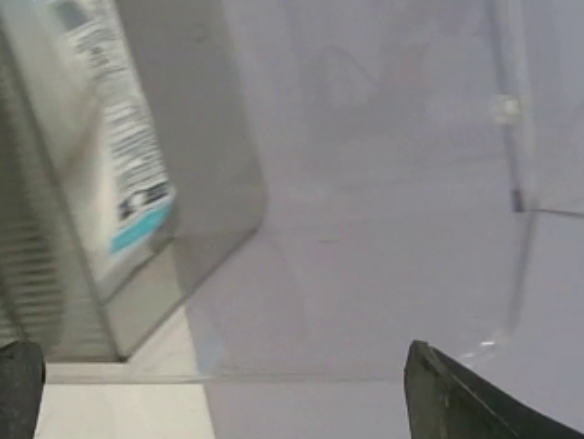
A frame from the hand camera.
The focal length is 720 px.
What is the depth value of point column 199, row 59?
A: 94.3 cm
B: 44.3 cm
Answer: B
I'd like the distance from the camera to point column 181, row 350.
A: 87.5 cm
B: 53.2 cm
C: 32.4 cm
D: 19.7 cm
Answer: C
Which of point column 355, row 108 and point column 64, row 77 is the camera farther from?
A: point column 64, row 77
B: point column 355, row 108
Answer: B
